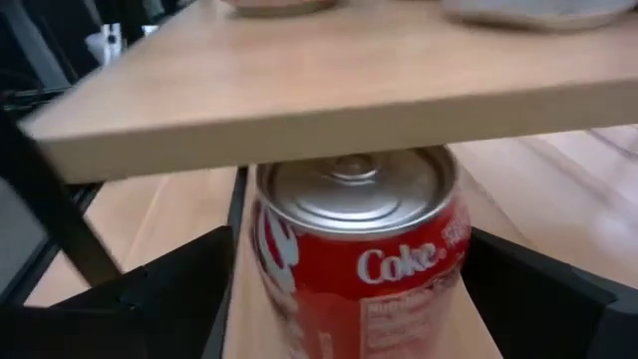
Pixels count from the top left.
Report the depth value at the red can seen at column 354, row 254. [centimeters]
7.4
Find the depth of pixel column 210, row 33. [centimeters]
13.4
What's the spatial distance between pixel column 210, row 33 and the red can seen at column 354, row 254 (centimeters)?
11.2
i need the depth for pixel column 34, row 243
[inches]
9.9
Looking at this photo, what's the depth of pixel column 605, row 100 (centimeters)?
7.0
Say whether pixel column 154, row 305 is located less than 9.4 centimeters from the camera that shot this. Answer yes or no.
Yes.
